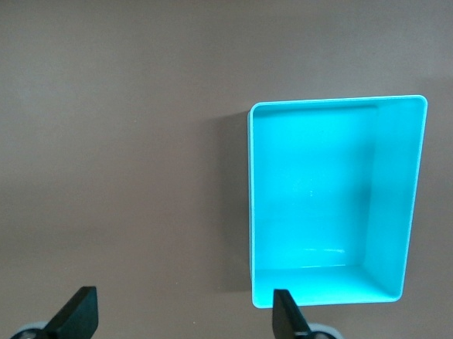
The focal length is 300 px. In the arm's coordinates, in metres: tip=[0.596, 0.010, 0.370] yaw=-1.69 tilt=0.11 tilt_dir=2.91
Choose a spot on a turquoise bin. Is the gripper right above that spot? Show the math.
Turquoise bin: at (333, 162)
Where the gripper would land: (201, 173)
Offset right in the image ~ 0.232 m
Offset up in the image ~ 0.017 m
Image right, in the arm's axes = (cos(yaw), sin(yaw)) = (cos(-1.69), sin(-1.69)) = (-0.119, -0.993)
Image up, in the arm's axes = (-sin(yaw), cos(yaw)) = (0.993, -0.119)
Move = offset right * image right + offset up * image up = 0.232 * (-0.119, -0.993) + 0.017 * (0.993, -0.119) = (-0.011, -0.232) m
Goal = tip + move = (0.596, 0.010) + (-0.011, -0.232) = (0.585, -0.222) m
Distance to move = sqrt((-0.011)**2 + (-0.232)**2) = 0.232 m
Lined up (within 0.02 m)? 0.232 >= 0.02, so no
